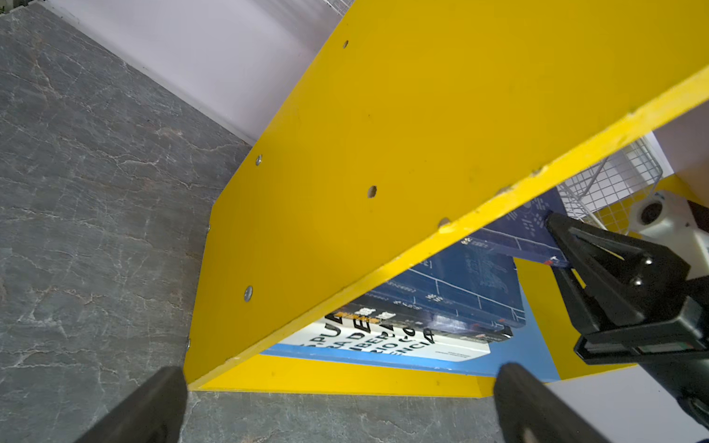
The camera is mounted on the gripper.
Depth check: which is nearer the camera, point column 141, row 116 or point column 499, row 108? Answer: point column 499, row 108
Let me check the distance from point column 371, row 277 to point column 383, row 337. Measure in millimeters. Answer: 118
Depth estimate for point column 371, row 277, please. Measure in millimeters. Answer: 142
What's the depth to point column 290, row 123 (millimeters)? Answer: 262
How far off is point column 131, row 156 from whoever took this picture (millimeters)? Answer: 358
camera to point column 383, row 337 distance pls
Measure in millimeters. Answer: 244
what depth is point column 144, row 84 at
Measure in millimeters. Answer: 414
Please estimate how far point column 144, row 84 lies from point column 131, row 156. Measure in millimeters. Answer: 123
